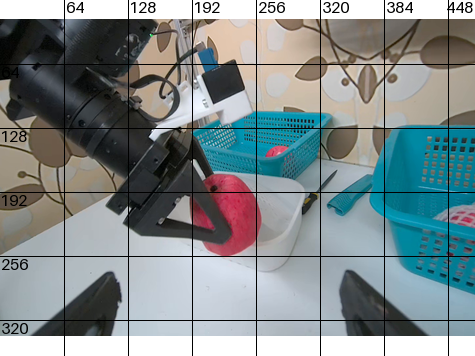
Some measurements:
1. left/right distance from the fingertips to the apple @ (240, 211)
Right 1.4 centimeters
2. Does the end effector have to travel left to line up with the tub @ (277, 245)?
Nope
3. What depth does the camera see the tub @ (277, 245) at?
About 29.9 centimeters
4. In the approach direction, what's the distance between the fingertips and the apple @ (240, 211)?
About 10.9 centimeters
